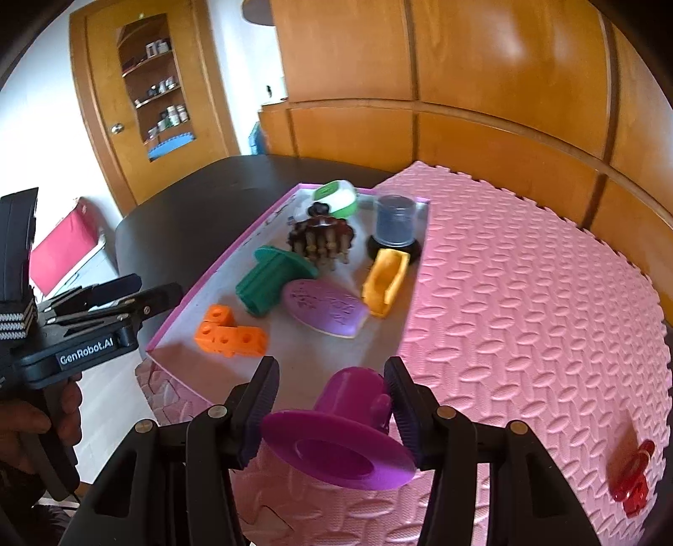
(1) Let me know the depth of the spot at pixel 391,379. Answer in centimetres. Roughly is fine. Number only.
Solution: 10
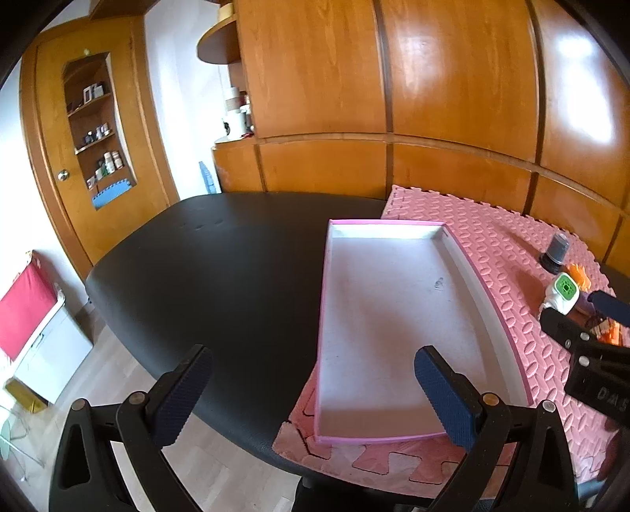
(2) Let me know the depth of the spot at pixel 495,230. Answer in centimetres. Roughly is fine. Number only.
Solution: 37
